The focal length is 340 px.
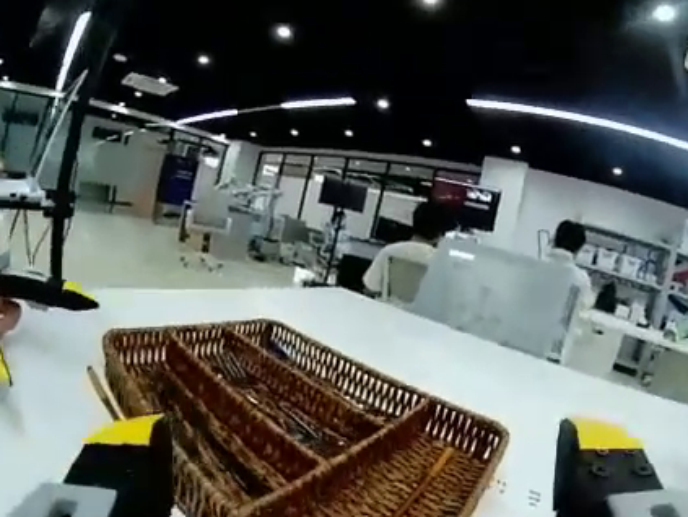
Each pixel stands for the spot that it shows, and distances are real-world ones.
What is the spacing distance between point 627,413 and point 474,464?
1.642 feet

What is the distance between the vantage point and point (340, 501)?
21.4 cm

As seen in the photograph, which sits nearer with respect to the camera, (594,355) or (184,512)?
(184,512)

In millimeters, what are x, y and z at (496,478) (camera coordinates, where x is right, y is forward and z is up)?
(158, 277, -230)

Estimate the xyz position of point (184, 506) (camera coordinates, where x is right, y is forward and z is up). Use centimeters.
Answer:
(-11.3, 17.1, -16.9)

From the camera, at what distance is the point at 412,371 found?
0.56 m

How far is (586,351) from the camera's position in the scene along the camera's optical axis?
202.8cm

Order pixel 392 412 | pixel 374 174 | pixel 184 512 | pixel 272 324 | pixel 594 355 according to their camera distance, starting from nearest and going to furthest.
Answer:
pixel 184 512
pixel 392 412
pixel 272 324
pixel 594 355
pixel 374 174

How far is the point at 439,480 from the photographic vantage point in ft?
0.83

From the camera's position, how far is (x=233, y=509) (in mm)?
140

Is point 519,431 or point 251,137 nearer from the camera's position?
point 519,431

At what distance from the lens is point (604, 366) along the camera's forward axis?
2.00 metres

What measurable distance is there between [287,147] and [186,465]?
527.5 cm

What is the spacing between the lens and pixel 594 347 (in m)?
2.02

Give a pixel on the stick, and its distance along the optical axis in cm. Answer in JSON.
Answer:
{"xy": [100, 387], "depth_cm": 27.2}

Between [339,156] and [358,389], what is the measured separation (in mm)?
4936

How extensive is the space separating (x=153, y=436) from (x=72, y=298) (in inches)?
12.43

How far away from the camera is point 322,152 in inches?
198.26
